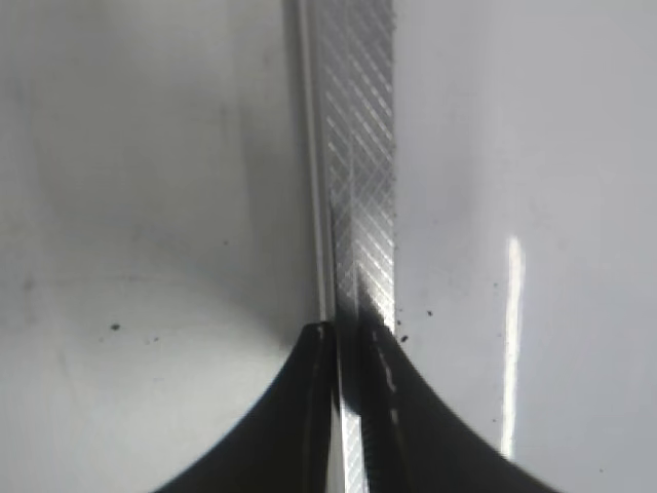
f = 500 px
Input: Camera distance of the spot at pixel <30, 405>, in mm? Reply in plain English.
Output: Estimated at 108 millimetres.
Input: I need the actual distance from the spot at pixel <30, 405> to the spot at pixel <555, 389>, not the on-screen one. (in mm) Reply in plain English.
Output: approx 135 millimetres
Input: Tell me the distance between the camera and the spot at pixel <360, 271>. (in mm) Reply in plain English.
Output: 112 millimetres or so.
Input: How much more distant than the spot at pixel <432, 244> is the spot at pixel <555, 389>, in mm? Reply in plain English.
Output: Around 26 millimetres deeper.
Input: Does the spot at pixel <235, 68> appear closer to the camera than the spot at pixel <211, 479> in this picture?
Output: No
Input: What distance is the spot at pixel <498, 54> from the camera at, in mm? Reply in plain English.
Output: The depth is 112 millimetres.
